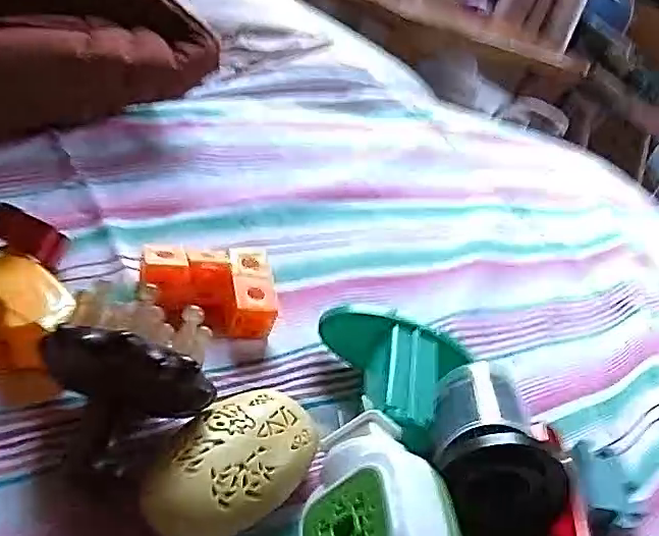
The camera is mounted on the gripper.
- the point at (647, 260) further than 1200 mm from cam
- nope
- From this vantage point, how far off is the point at (144, 3)? Answer in a sentence.
- The point at (144, 3) lies at roughly 410 mm from the camera.
- The point at (138, 467) from the point at (114, 465), distance? Answer in a sentence.
- In the real scene, the point at (138, 467) and the point at (114, 465) are separated by 8 mm, point to point.
